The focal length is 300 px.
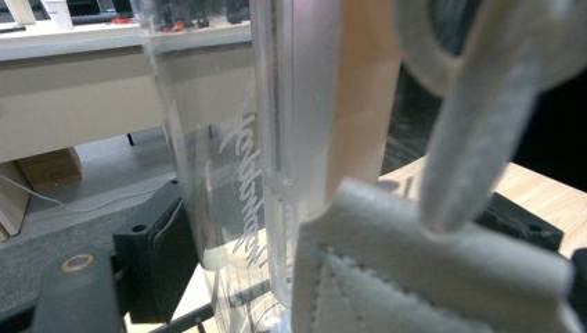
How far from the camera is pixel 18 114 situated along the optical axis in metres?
1.12

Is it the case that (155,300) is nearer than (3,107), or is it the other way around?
(155,300)

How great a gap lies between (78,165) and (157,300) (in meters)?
1.91

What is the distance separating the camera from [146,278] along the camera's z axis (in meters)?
0.07

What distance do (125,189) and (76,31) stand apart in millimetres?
752

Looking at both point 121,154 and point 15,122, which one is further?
point 121,154

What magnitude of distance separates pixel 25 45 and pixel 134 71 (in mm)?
336

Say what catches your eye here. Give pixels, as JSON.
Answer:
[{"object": "bottle", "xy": [236, 160]}, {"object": "white fabric strap", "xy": [470, 139]}]

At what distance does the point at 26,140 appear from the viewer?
3.875ft

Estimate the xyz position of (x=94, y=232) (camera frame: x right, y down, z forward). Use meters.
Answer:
(-0.848, 0.279, 1.272)

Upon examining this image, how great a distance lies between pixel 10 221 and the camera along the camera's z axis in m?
1.25

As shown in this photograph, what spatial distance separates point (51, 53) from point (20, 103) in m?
0.23

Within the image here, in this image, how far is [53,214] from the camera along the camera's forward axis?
1375 mm

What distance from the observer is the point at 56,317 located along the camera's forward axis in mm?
50

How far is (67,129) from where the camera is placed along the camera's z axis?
1222 mm

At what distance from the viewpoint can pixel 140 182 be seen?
1.58 m

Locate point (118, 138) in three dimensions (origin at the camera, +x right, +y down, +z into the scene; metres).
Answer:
(-1.176, -0.193, 2.005)

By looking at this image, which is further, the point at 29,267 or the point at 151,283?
the point at 29,267
